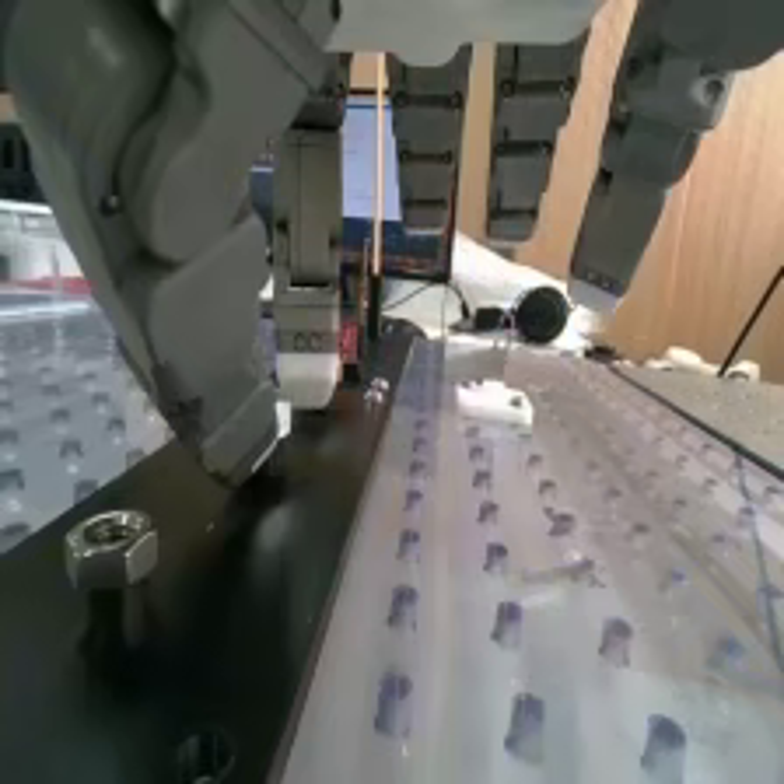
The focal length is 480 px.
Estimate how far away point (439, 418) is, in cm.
23.3
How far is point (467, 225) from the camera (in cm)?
270.6
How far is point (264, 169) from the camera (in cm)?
112.8
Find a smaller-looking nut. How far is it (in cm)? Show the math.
Position in the image: (106, 551)
Edges: (112, 512), (112, 586)
Size in pixels = 586 − 512 = 74 px
Actual size ≈ 1.2 cm
Depth = focal length × actual size ÷ size in pixels = 480 × 1.2 ÷ 74 = 7.8 cm
